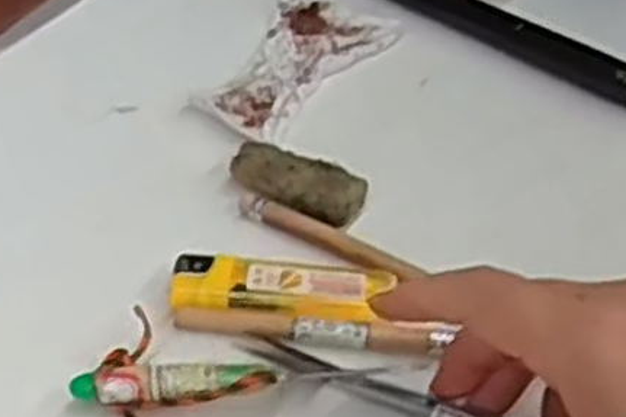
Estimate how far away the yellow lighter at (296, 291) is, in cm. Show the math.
Edge pixels: (171, 273), (394, 287)
True size: about 7.9 cm
Size in the image = sqrt((394 - 171)^2 + (287 - 273)^2) = 223 px
Focal length: about 1130 px
Depth = focal length * true size / size in the image = 1130 * 7.9 / 223 = 40.0 cm
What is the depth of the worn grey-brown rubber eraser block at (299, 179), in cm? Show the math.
Edge pixels: (235, 155), (363, 208)
True size: about 5.3 cm
Size in the image = sqrt((363 - 235)^2 + (208 - 155)^2) = 139 px
Depth = focal length * true size / size in the image = 1130 * 5.3 / 139 = 43.1 cm
